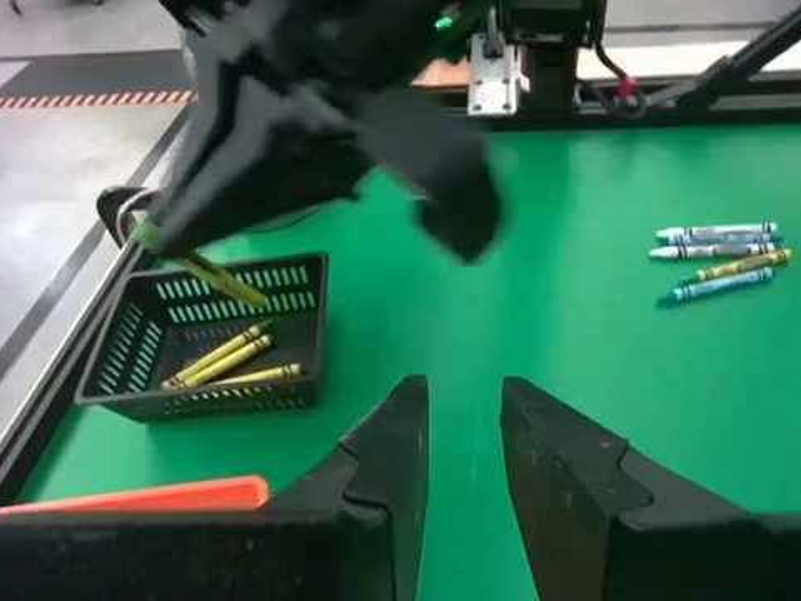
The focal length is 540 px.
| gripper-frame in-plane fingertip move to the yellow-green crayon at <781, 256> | right 0.268 metres; down 0.049 metres |
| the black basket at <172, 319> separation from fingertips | 0.374 metres |
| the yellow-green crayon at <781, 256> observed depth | 0.410 metres |
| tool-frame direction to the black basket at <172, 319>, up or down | down |
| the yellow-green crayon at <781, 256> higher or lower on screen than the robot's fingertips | higher |
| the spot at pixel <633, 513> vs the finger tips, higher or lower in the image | lower |
